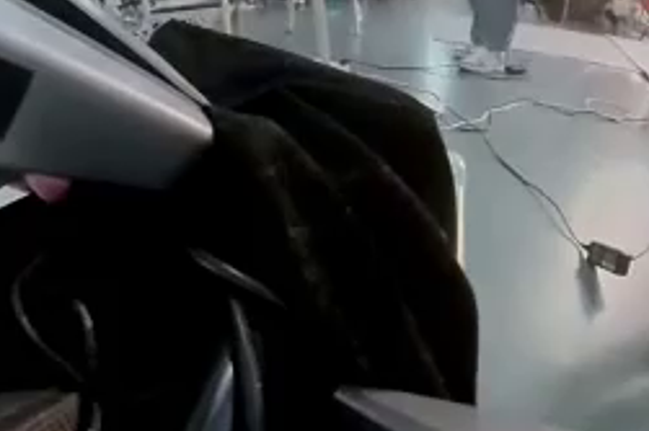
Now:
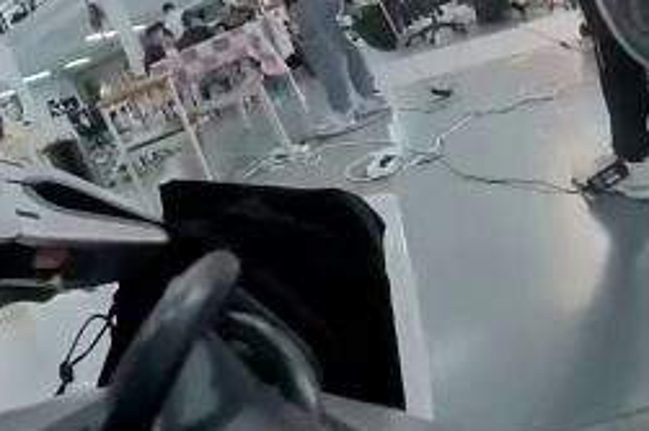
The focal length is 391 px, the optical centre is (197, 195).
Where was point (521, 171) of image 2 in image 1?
[548, 183]
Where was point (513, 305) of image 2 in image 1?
[503, 322]
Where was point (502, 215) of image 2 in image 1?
[527, 220]
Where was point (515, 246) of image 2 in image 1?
[529, 259]
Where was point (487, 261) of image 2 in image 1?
[494, 263]
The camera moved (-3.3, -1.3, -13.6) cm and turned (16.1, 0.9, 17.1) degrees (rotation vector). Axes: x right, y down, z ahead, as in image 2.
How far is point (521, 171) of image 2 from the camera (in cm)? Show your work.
Match in image 1: (548, 183)
Lens distortion: too large to triangulate
Depth ≈ 110.1 cm
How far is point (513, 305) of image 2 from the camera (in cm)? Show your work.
Match in image 1: (503, 322)
Lens distortion: too large to triangulate
Depth ≈ 72.1 cm
